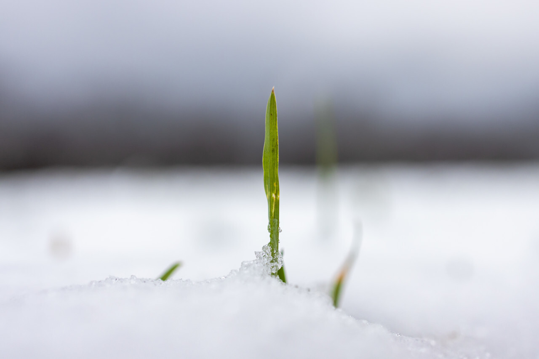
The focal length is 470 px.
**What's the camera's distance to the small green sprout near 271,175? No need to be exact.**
13 centimeters

